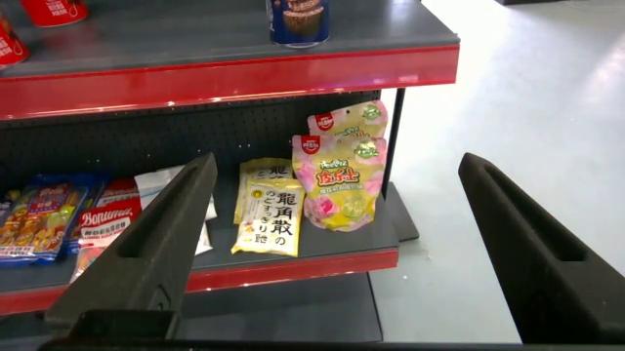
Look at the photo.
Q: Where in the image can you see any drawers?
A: I don't see the drawers anywhere in the frame.
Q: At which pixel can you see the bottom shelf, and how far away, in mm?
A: (293, 262), 636 millimetres
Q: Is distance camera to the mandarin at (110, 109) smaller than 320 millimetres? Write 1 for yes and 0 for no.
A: The camera can't see the mandarin from here.
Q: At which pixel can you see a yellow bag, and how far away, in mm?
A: (270, 204), 699 millimetres
